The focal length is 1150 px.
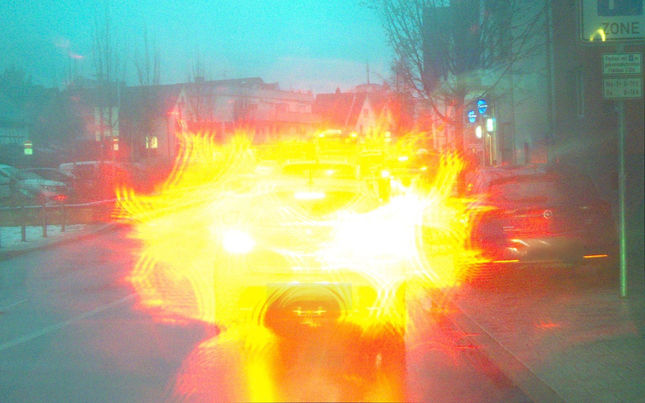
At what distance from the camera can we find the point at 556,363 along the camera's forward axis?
29.0ft

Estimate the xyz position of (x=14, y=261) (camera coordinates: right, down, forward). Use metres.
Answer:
(-5.00, 1.04, 18.86)

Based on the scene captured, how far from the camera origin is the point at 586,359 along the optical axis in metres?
8.90

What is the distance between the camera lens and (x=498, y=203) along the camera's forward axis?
43.9 ft

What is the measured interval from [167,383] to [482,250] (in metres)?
5.86

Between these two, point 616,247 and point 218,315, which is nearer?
point 218,315

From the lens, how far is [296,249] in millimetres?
9666

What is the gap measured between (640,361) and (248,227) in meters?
3.44

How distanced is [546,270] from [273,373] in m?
4.80

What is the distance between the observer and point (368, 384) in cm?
961

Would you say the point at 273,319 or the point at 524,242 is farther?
the point at 524,242

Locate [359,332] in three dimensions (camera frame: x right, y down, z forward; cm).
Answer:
(33, 112, 959)

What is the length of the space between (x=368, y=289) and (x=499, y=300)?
384 centimetres

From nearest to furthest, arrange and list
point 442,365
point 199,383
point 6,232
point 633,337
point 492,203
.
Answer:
point 199,383 → point 442,365 → point 633,337 → point 492,203 → point 6,232

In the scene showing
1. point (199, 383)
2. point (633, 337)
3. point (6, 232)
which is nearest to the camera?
point (199, 383)

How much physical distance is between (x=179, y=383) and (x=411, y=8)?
11876mm

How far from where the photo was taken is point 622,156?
23213mm

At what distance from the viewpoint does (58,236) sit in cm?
2501

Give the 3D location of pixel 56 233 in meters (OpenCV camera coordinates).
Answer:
(-5.74, 0.78, 25.02)

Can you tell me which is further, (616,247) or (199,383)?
(616,247)

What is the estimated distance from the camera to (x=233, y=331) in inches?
380

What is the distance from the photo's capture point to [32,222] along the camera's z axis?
28195 mm

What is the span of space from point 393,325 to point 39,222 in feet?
65.0
